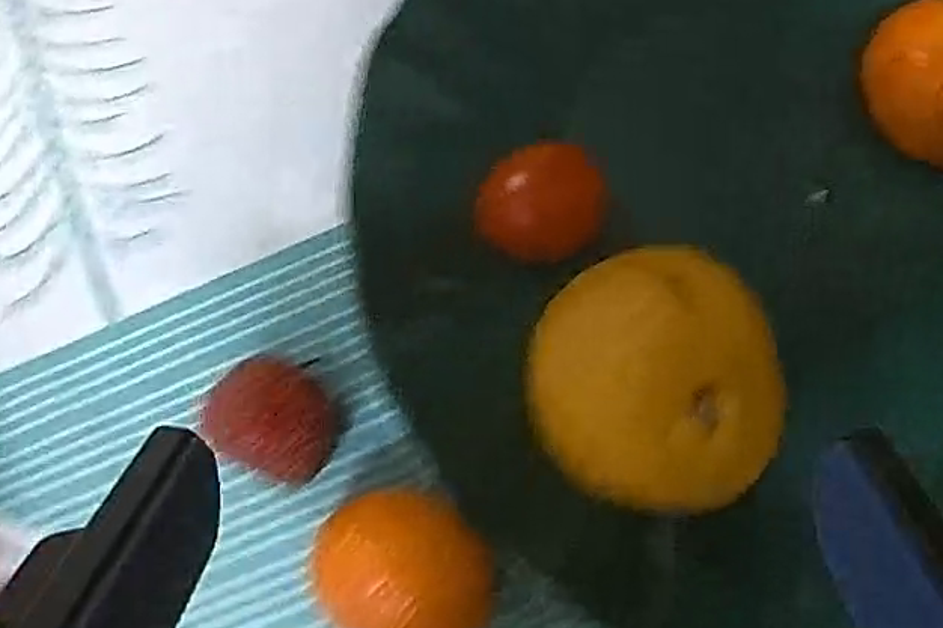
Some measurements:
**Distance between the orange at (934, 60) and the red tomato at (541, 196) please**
I'd say 0.107 m.

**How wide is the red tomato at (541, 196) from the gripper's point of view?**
0.029 m

